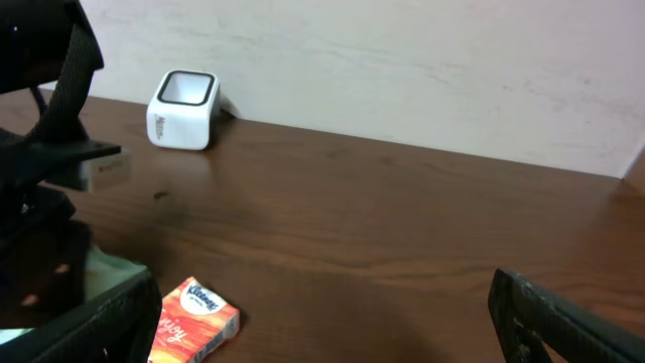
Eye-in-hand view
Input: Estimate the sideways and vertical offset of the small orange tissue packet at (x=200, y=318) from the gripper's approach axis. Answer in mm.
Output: 83 mm left, then 109 mm down
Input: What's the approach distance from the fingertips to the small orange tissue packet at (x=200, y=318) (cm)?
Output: about 9.2 cm
